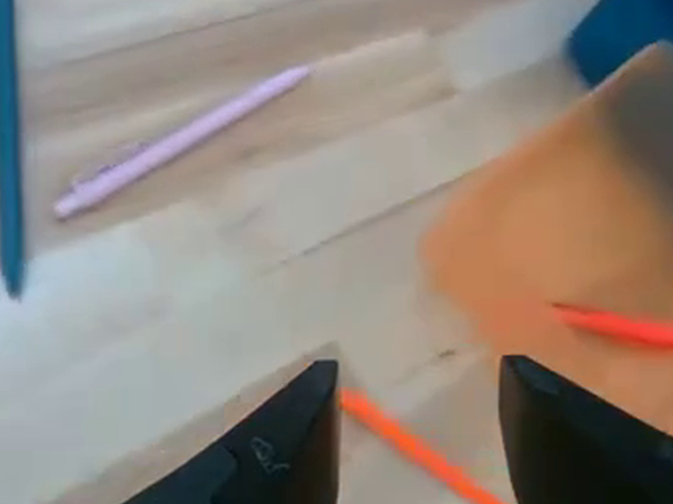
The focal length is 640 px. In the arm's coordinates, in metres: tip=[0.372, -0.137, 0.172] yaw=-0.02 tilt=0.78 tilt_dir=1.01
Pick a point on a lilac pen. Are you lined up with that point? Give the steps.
Lilac pen: pixel (116, 177)
Going straight down, the gripper lands at: (186, 434)
Error right in the picture: about -0.038 m
Error up in the picture: about 0.104 m
Picture right, in the arm's axes = (cos(yaw), sin(yaw)) = (cos(-0.02), sin(-0.02)) = (1.000, -0.020)
Picture up, in the arm's axes = (-sin(yaw), cos(yaw)) = (0.020, 1.000)
Move = error right * picture right + error up * picture up = -0.038 * (1.000, -0.020) + 0.104 * (0.020, 1.000) = (-0.036, 0.105) m
Target = tip + move = (0.372, -0.137) + (-0.036, 0.105) = (0.336, -0.032) m
Length of the move = sqrt((-0.036)^2 + 0.105^2) = 0.111 m
Lined up (within 0.02 m)? 0.111 >= 0.02, so no
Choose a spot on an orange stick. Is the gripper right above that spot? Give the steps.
Orange stick: pixel (354, 403)
Going straight down, the gripper lands at: (186, 434)
Error right in the picture: about 0.074 m
Error up in the picture: about 0.014 m
Picture right, in the arm's axes = (cos(yaw), sin(yaw)) = (cos(-0.02), sin(-0.02)) = (1.000, -0.020)
Picture up, in the arm's axes = (-sin(yaw), cos(yaw)) = (0.020, 1.000)
Move = error right * picture right + error up * picture up = 0.074 * (1.000, -0.020) + 0.014 * (0.020, 1.000) = (0.074, 0.013) m
Target = tip + move = (0.372, -0.137) + (0.074, 0.013) = (0.446, -0.124) m
Length of the move = sqrt(0.074^2 + 0.013^2) = 0.075 m
Lined up (within 0.02 m)? 0.075 >= 0.02, so no
